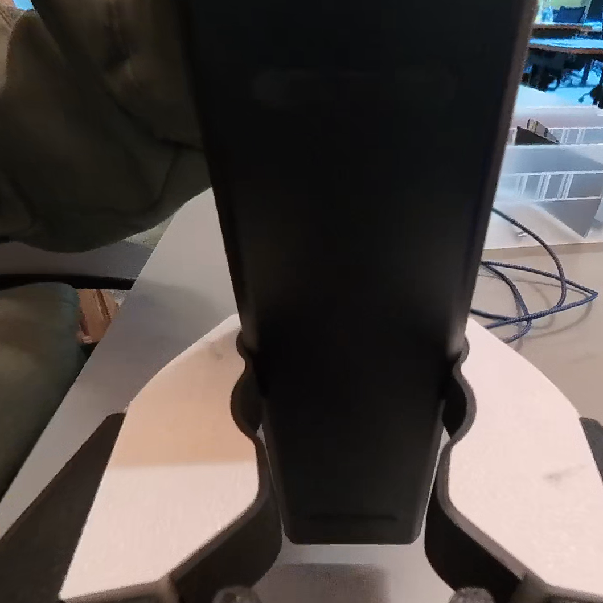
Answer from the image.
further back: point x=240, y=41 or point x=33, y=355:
point x=33, y=355
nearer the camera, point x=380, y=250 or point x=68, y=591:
point x=68, y=591
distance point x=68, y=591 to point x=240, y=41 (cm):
7.9
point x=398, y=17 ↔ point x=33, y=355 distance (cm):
29.7
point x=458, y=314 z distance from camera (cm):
9.4
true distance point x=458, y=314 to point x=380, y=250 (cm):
2.3
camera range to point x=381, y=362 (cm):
10.1
